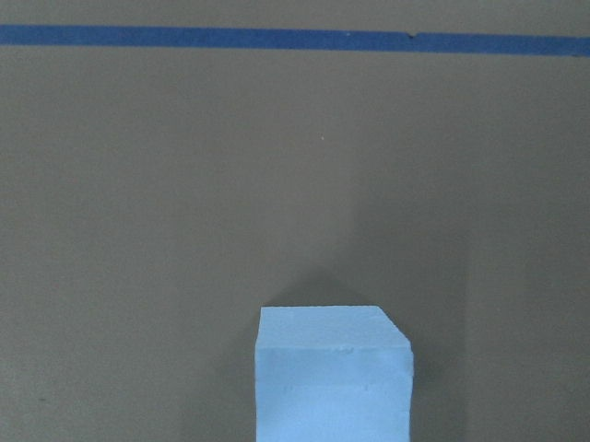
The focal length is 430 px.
How far does the point at (121,277) lie from the point of view of this shot? Roughly is fine.
Answer: 215 mm
What distance separates the point at (379,352) from the camera? Roughly is fine.
Answer: 151 mm
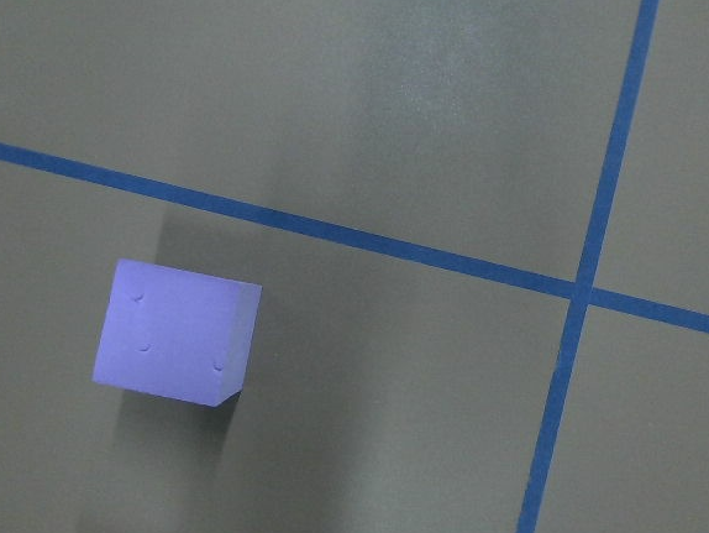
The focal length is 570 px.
How far does the point at (508,93) lie from the point of view of this shot? Roughly is fine.
Answer: 334 mm
What distance separates the point at (469,167) from the camera? Roughly is fine.
Answer: 332 mm
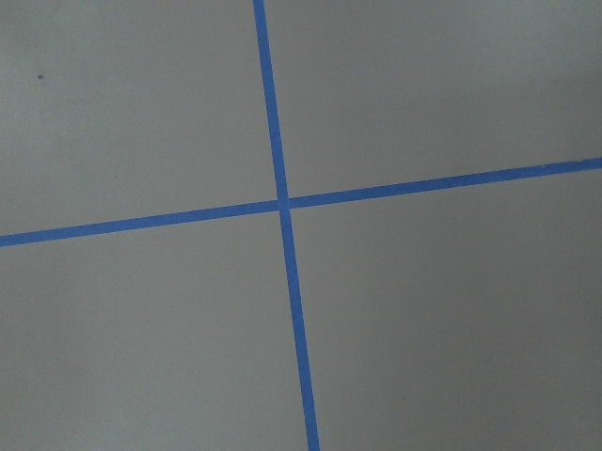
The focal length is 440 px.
How far does the point at (236,398) lie from the point of view of this shot? Roughly is fine.
Answer: 386 mm
What distance separates the point at (301,110) from the camera? Roughly is fine.
Answer: 399 mm
